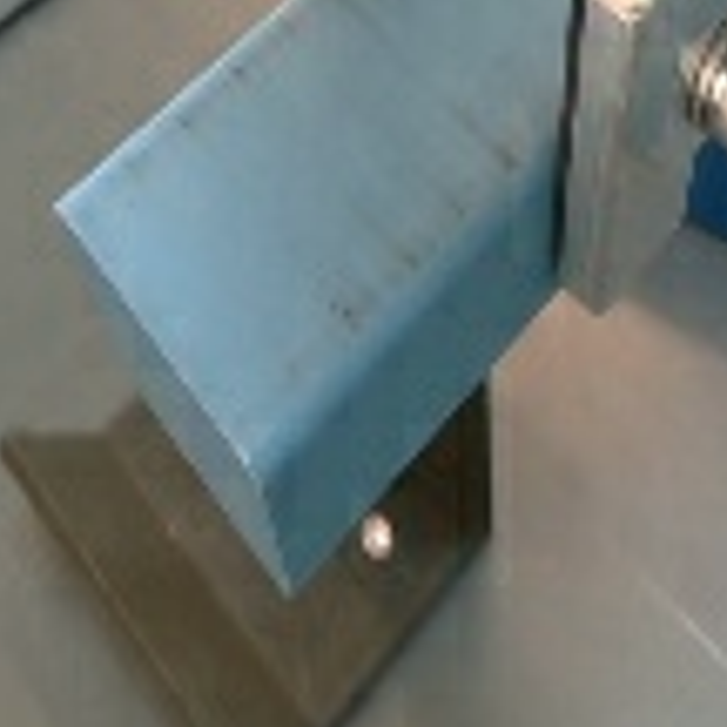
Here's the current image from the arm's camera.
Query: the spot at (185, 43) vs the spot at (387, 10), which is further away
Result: spot at (185, 43)
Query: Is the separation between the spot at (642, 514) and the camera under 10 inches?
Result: no
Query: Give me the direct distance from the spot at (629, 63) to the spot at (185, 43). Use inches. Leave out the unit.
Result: 16
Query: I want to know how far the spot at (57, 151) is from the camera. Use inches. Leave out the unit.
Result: 18
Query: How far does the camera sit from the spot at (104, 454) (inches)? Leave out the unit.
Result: 15
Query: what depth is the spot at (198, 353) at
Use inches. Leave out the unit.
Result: 4
